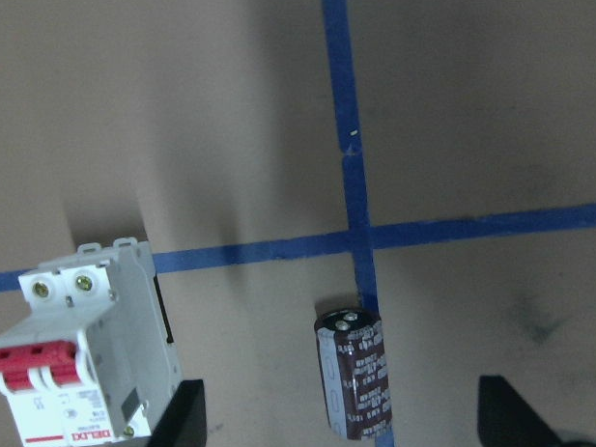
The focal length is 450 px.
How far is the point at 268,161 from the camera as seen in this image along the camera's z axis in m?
0.200

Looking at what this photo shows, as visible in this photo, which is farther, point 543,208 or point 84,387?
point 543,208

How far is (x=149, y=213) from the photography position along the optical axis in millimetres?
208

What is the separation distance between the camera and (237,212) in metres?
0.205

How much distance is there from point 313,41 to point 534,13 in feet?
0.298

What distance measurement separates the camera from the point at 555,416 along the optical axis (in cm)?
21.7

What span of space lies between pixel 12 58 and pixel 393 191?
0.583 feet

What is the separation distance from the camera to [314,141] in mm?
197

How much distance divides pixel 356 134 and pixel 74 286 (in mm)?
130

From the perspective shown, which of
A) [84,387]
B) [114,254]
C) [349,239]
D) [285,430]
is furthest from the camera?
[285,430]

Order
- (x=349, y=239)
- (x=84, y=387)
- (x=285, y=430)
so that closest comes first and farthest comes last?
1. (x=84, y=387)
2. (x=349, y=239)
3. (x=285, y=430)

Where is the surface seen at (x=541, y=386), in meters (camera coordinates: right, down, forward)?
(0.118, 0.079, 0.214)

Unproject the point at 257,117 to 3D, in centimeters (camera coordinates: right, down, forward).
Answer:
(-1.8, -4.6, 19.6)

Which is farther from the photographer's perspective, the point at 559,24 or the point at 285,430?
the point at 285,430

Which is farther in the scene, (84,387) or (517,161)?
(517,161)

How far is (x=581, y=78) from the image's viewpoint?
0.184 meters

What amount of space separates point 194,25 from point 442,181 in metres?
0.126

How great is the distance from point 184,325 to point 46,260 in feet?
0.240

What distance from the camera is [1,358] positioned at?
5.87 inches

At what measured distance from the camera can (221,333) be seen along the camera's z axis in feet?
0.717

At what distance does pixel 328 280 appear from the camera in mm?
210

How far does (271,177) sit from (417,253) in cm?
7.5

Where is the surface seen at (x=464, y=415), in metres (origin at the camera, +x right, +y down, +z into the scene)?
(0.082, 0.096, 0.220)
